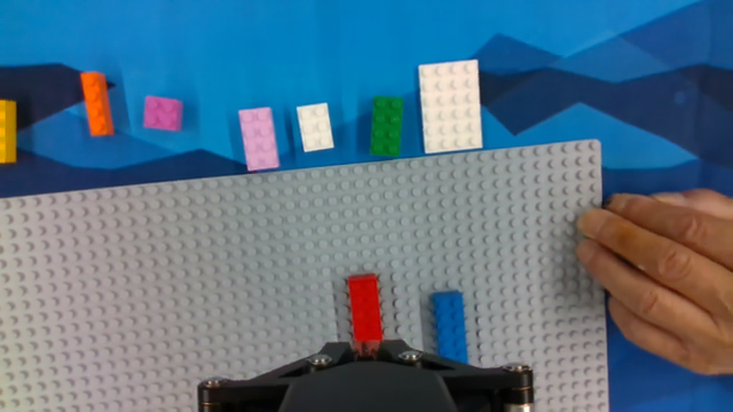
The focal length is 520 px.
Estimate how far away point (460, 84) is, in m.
0.285
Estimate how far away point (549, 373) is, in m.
0.312
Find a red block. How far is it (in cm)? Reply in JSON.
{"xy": [362, 284], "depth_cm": 29.1}
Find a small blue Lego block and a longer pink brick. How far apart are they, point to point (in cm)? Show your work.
Small blue Lego block: at (447, 299), depth ~ 29.4 cm
Longer pink brick: at (255, 118), depth ~ 27.8 cm
Gap across the image ~ 14.5 cm
Depth gap = 29.4 - 27.8 = 1.6 cm
Total distance = sqrt(gap across the image**2 + depth gap**2) = sqrt(14.5**2 + 1.6**2) = 14.6 cm
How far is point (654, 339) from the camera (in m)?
0.270
